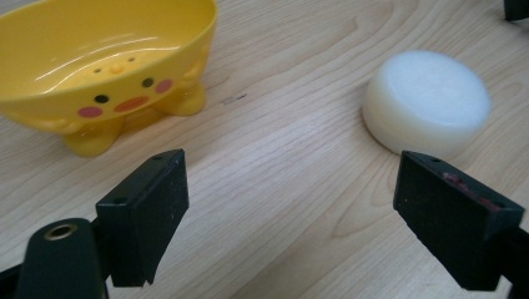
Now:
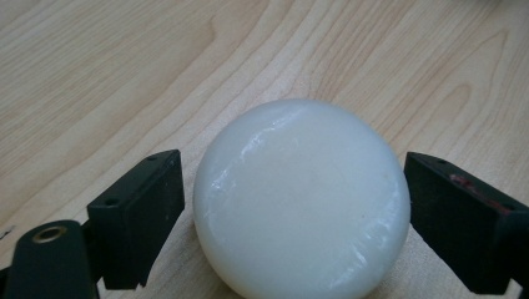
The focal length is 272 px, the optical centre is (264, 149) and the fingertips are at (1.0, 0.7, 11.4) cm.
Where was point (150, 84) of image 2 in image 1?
[318, 43]
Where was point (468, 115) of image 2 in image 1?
[519, 98]
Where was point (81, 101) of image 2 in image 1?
[278, 44]
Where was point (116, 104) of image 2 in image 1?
[299, 49]
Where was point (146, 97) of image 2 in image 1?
[316, 50]
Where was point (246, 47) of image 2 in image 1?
[377, 37]
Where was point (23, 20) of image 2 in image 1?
out of view
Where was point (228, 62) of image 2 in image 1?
[366, 42]
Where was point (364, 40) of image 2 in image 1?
[453, 47]
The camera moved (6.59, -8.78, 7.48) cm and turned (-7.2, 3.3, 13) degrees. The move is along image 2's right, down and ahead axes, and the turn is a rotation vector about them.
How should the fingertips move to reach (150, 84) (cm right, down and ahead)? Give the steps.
Match in image 1: (318, 43)
Lens distortion: small
Without the rotation = (318, 43) rotated by (7.2, -3.3, -13) degrees = (274, -6)
Disparity in x = 274 - 150 = 124 px
Pixels from centre = 274 - 264 = 10 px
Depth = (focal length × move right - pixels from centre × move ahead) / disparity = (272 × 6.59 - 10 × 7.48) / 124 = (1792.48 - 74.8) / 124 = 1717.68 / 124 = 13.9 cm
Right of the camera = (x - centre x) × depth / focal length = (150 - 264) × 13.9 / 272 = -5.8 cm
Down from the camera = (y - centre y) × depth / focal length = (84 - 149) × 13.9 / 272 = -3.3 cm
Offset = (right, down, depth) - fingertips = (-5.8, -3.3, 13.9) - (1.0, 0.7, 11.4) = (-6.8, -4.0, 2.5) cm
Is that point where the fingertips would close? no
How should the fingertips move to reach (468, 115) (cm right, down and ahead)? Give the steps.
Match in image 1: (519, 98)
Lens distortion: small
Without the rotation = (519, 98) rotated by (7.2, -3.3, -13) degrees = (480, 10)
Disparity in y = 10 - 115 = -105 px
Pixels from centre = 10 - 149 = -139 px
Depth = (focal length × move down - pixels from centre × move ahead) / disparity = (272 × (-8.78) - (-139) × 7.48) / (-105) = (-2388.16 - (-1039.72)) / (-105) = -1348.44 / (-105) = 12.8 cm
Right of the camera ≈ 9.7 cm
Down from the camera ≈ -1.7 cm
Offset = (right, down, depth) - fingertips = (9.7, -1.7, 12.8) - (1.0, 0.7, 11.4) = (8.7, -2.4, 1.4) cm
Is that point where the fingertips would close? no
